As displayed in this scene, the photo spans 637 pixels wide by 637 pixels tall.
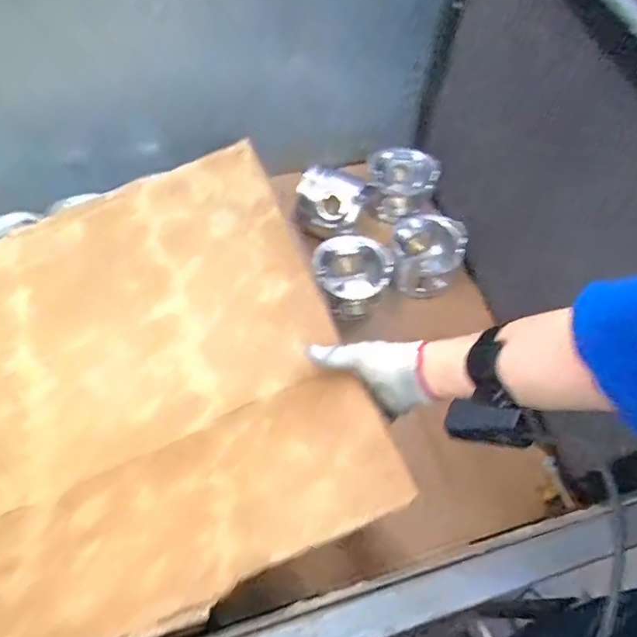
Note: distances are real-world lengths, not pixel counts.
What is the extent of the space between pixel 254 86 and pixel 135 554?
1094 mm

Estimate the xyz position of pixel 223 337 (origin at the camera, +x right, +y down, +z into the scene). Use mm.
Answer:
(-115, 23, 644)

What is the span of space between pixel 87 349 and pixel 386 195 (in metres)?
0.533

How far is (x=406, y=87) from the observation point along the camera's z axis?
3.336 feet

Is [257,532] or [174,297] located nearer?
[257,532]

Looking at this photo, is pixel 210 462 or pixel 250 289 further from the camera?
pixel 250 289

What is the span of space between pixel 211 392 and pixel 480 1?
0.604 meters

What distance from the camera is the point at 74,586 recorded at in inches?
18.11

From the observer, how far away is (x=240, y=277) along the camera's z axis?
27.06 inches

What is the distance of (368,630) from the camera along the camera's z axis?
0.819 ft

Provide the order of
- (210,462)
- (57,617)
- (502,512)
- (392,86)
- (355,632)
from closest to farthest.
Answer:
(355,632) → (57,617) → (210,462) → (502,512) → (392,86)

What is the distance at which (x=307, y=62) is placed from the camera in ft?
3.653

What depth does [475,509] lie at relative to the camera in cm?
76.6

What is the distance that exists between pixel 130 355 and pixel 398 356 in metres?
0.327

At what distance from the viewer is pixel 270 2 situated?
3.256 feet

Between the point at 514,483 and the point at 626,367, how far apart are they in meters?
0.485

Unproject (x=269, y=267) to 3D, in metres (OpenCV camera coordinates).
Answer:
(-0.063, -0.066, 0.687)

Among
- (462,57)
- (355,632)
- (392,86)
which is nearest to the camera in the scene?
(355,632)

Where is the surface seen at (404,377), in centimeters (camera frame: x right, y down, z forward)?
(8.6, 5.9, 53.1)

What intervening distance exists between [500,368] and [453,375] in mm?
58

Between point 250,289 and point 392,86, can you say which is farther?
point 392,86

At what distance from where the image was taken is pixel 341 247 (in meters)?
0.806

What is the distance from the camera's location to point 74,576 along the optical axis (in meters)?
0.469
